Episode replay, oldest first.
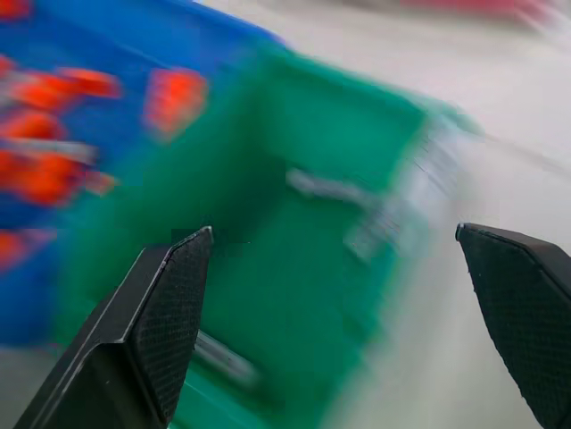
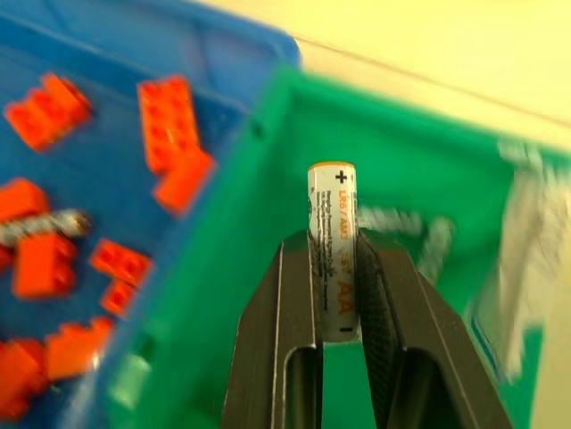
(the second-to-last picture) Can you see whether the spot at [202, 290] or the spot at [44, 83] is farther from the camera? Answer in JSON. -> {"answer": "spot at [44, 83]"}
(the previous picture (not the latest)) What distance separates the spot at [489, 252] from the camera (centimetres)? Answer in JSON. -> {"answer_cm": 8.6}
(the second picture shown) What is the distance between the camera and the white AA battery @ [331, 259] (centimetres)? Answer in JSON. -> {"answer_cm": 8.6}
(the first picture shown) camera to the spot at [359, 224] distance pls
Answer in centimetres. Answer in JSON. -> {"answer_cm": 21.2}
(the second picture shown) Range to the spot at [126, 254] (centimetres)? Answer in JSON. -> {"answer_cm": 18.6}
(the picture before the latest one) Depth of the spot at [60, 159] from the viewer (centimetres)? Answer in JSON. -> {"answer_cm": 22.7}
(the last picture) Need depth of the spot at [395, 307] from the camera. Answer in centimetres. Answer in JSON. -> {"answer_cm": 6.1}
